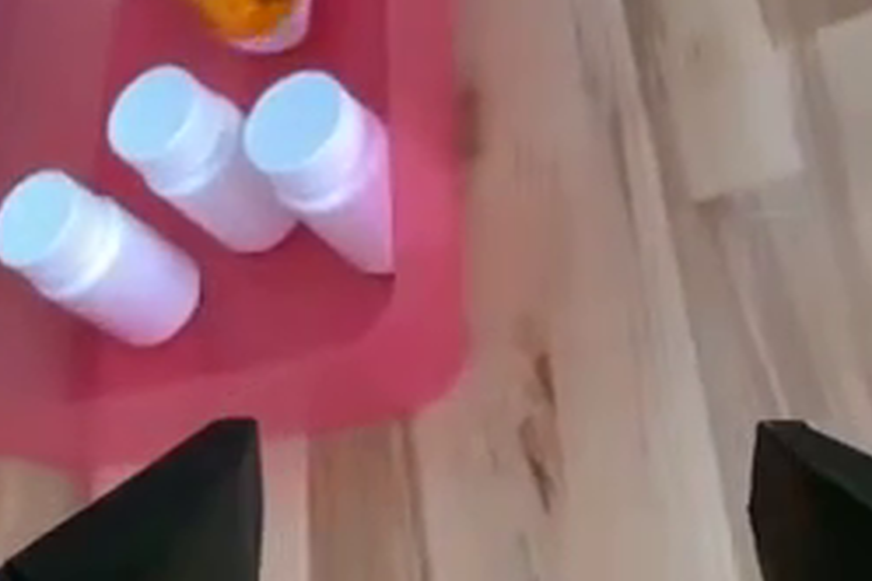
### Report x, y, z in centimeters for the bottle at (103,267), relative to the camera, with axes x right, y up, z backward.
-10.6, -0.1, -38.4

